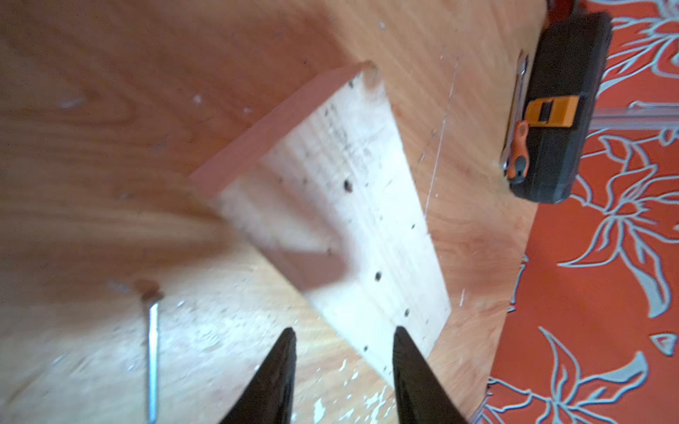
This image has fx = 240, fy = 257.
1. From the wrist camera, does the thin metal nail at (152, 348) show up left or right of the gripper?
Left
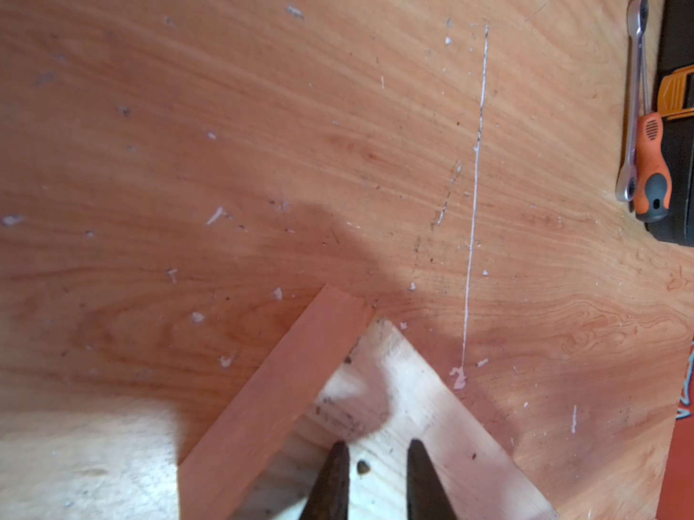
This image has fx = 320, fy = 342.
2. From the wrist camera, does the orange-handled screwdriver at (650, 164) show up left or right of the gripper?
Right
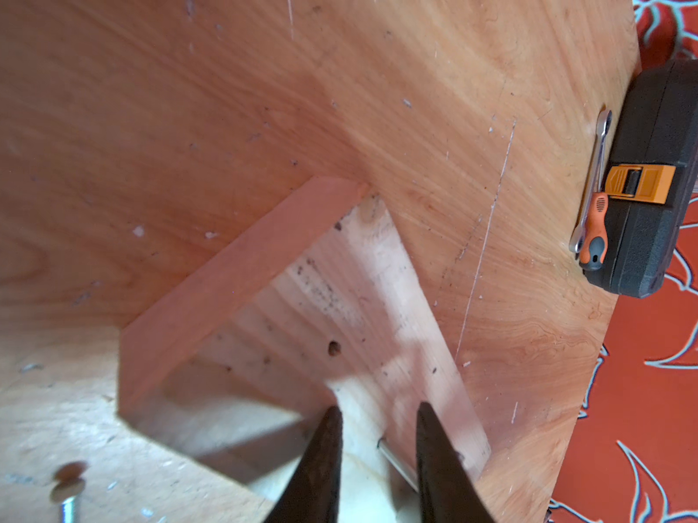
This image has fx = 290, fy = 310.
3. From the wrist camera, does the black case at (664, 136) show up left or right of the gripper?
Right
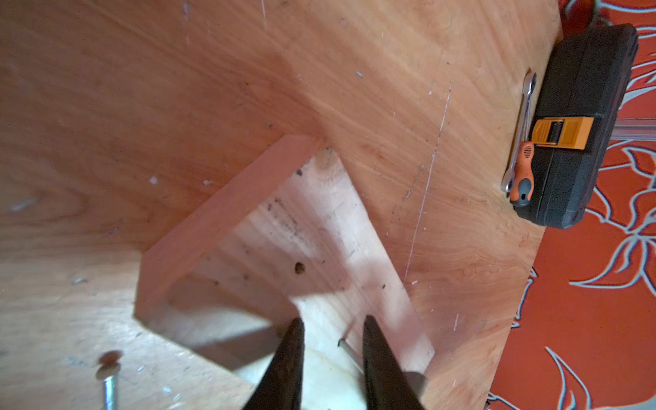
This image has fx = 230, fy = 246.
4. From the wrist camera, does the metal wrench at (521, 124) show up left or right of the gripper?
Right
